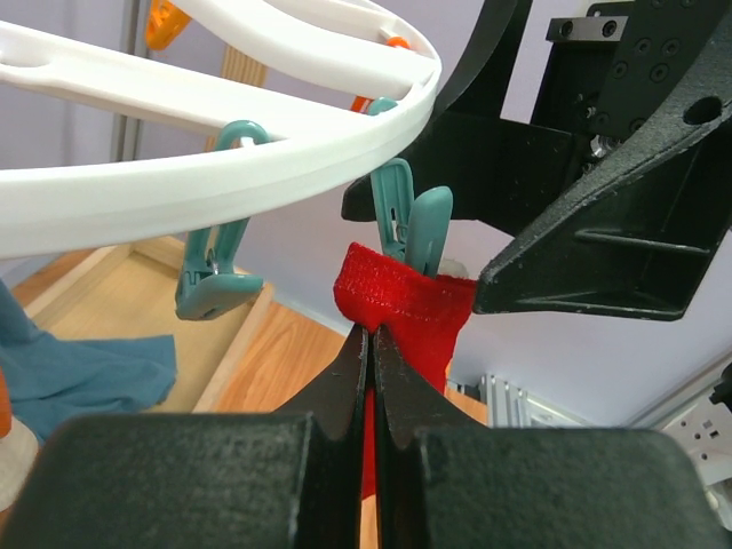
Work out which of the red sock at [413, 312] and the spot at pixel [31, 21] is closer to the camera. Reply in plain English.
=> Between the red sock at [413, 312] and the spot at pixel [31, 21], the one more in the foreground is the red sock at [413, 312].
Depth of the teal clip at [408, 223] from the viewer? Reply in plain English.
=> From the look of it, the teal clip at [408, 223] is 15.1 cm from the camera.
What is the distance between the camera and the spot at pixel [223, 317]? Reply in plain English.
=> In camera coordinates, the spot at pixel [223, 317] has a depth of 67.4 cm.
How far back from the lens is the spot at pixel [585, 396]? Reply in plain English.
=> The camera sees the spot at pixel [585, 396] at a depth of 83.4 cm.
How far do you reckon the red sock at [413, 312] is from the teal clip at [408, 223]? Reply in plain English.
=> The real-world distance between the red sock at [413, 312] and the teal clip at [408, 223] is approximately 3.0 cm.
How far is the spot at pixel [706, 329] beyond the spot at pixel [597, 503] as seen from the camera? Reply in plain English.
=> The depth of the spot at pixel [706, 329] minus the depth of the spot at pixel [597, 503] comes out to 68.1 cm.
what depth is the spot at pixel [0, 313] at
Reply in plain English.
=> From the lens, the spot at pixel [0, 313] is about 42.5 cm away.
